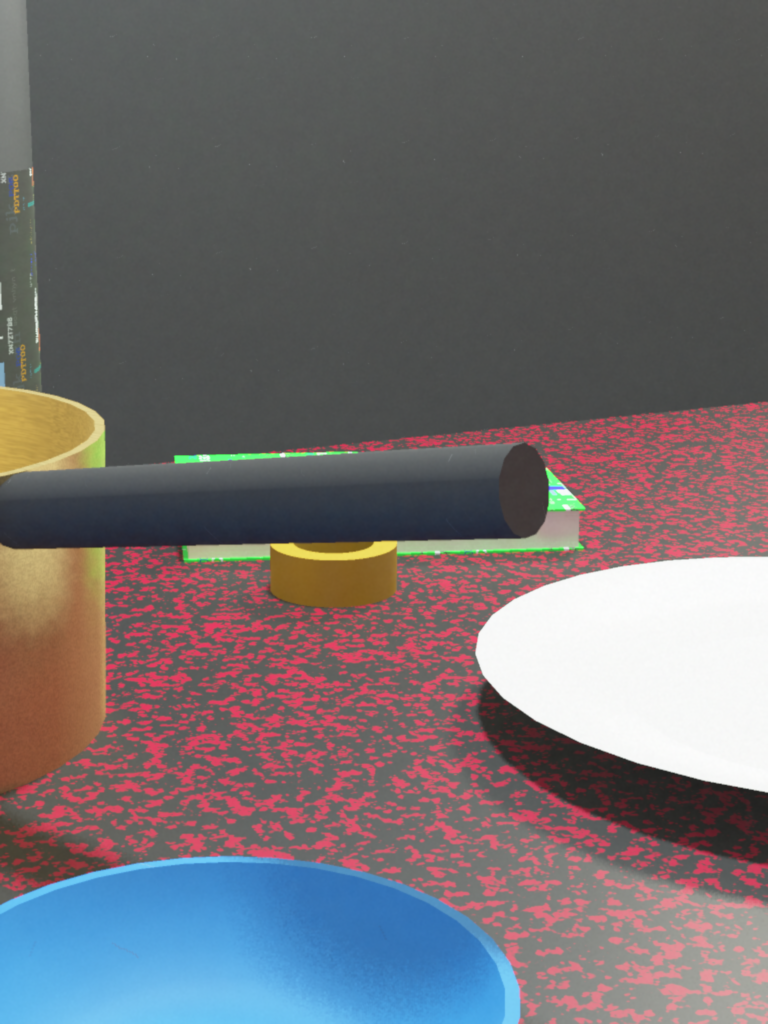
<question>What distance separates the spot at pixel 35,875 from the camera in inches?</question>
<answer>Roughly 19.2 in</answer>
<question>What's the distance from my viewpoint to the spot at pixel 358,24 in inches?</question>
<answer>Roughly 45.8 in</answer>
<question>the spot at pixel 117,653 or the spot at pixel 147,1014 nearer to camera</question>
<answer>The spot at pixel 147,1014</answer>
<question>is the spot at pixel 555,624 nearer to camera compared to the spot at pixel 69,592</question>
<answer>No</answer>
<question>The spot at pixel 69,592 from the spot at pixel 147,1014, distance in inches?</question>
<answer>Roughly 6.6 in</answer>
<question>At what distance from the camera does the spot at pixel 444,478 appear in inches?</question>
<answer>Roughly 16.6 in</answer>
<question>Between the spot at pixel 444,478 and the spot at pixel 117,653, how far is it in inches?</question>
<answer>Roughly 10.5 in</answer>
